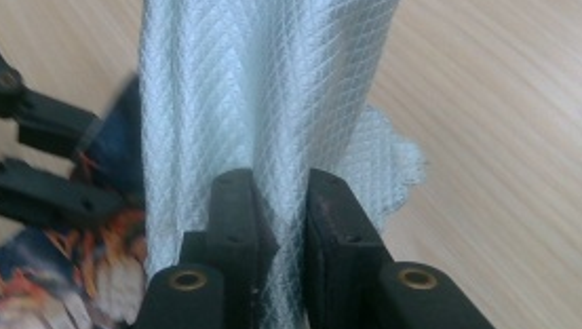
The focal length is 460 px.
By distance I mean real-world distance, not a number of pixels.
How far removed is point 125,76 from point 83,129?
102mm

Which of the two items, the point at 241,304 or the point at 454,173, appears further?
the point at 454,173

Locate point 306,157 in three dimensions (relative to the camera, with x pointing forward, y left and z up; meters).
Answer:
(0.095, -0.003, 0.001)

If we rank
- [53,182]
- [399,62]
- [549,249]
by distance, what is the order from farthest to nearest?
[399,62], [549,249], [53,182]

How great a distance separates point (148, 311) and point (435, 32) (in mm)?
238

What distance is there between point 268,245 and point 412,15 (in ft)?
0.692

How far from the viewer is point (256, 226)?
78mm

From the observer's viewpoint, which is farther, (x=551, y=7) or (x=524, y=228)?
(x=551, y=7)

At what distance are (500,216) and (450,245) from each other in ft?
0.090

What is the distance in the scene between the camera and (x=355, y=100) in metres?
0.113

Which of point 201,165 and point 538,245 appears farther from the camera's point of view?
point 538,245

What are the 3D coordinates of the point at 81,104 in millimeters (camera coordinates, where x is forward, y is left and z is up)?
(225, 108, 31)

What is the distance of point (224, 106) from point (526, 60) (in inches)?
8.14

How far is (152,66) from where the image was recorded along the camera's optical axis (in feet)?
0.327

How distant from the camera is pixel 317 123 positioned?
96mm

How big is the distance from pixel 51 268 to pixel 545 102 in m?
0.236

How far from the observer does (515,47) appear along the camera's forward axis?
0.255 m

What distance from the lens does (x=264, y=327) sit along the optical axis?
87 mm

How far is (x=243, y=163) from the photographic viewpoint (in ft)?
0.322

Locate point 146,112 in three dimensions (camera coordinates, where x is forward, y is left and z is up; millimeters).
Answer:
(103, 33, 12)

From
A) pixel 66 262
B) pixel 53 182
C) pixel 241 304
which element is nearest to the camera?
pixel 241 304

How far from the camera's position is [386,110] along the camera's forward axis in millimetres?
233

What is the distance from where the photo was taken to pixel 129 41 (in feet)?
0.807
